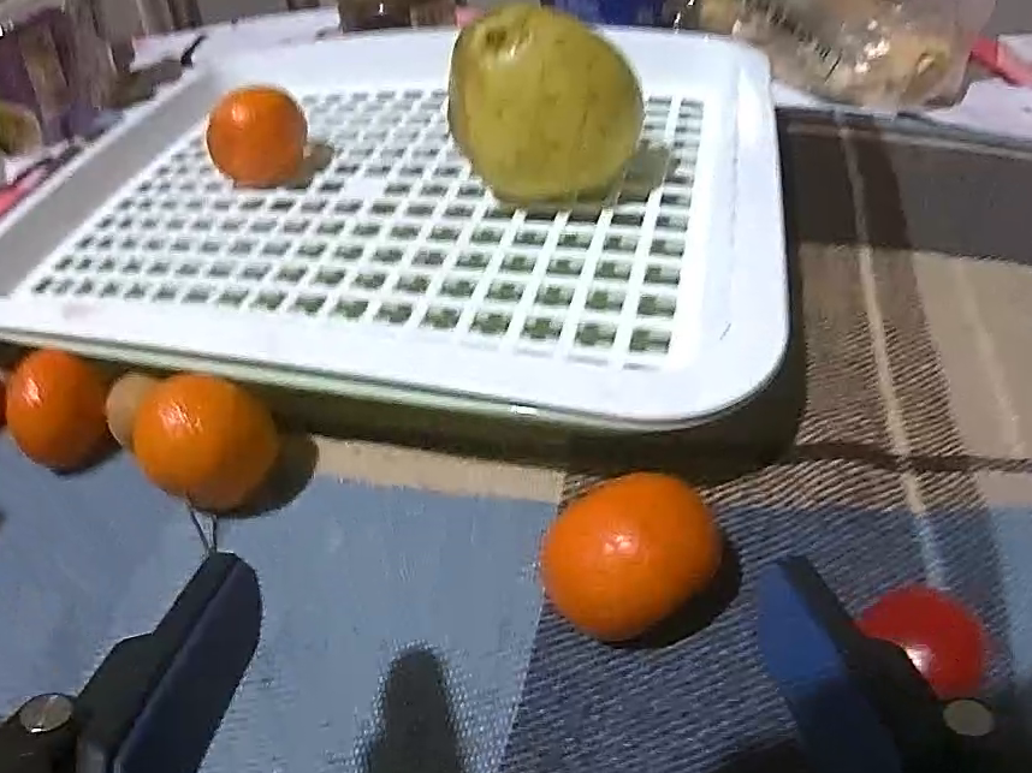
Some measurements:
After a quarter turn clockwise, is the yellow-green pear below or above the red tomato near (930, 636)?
above

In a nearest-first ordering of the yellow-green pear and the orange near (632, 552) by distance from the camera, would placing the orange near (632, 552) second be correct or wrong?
wrong

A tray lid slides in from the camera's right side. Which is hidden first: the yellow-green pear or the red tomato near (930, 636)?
the red tomato

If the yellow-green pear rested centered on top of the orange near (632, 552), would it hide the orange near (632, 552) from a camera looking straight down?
yes

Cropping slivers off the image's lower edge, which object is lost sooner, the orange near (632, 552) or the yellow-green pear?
the orange

